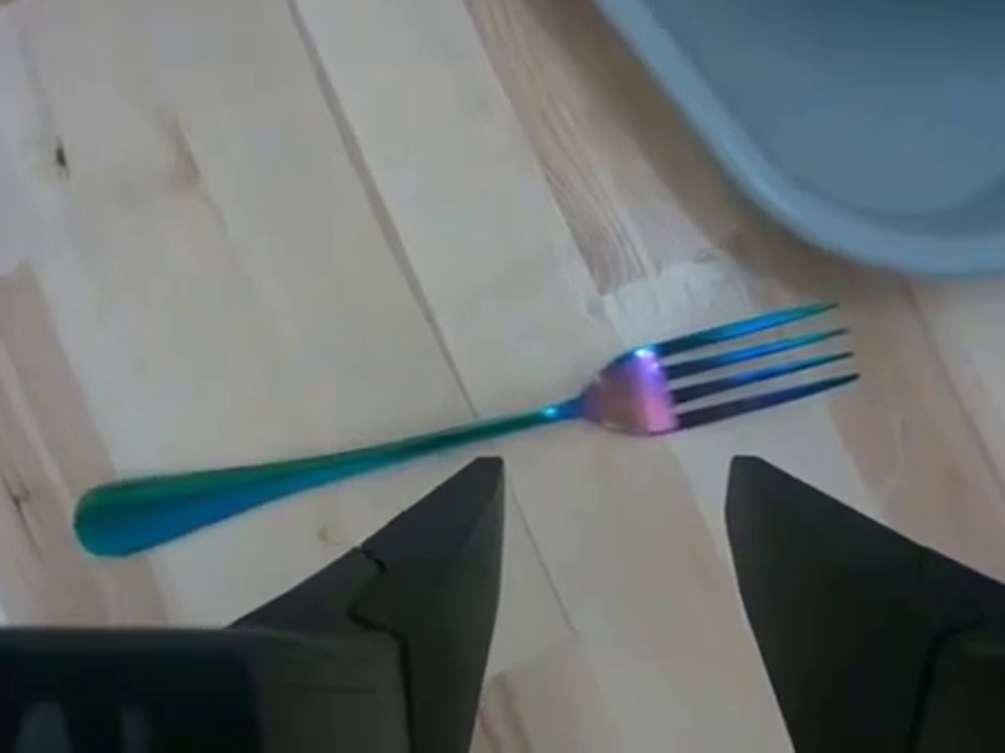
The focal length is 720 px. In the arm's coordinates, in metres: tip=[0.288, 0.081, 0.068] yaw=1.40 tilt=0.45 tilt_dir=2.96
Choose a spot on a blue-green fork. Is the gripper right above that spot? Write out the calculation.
Blue-green fork: at (480, 436)
Where the gripper would land: (585, 459)
Error right in the image ≈ -0.027 m
Error up in the image ≈ 0.006 m
Image right, in the arm's axes = (cos(yaw), sin(yaw)) = (cos(1.40), sin(1.40)) = (0.170, 0.985)
Image up, in the arm's axes = (-sin(yaw), cos(yaw)) = (-0.985, 0.170)
Move = error right × image right + error up × image up = -0.027 × (0.170, 0.985) + 0.006 × (-0.985, 0.170) = (-0.011, -0.026) m
Target = tip + move = (0.288, 0.081) + (-0.011, -0.026) = (0.277, 0.055) m
Distance to move = √((-0.011)² + (-0.026)²) = 0.028 m
Lined up (within 0.02 m)? 0.028 ≥ 0.02, so no
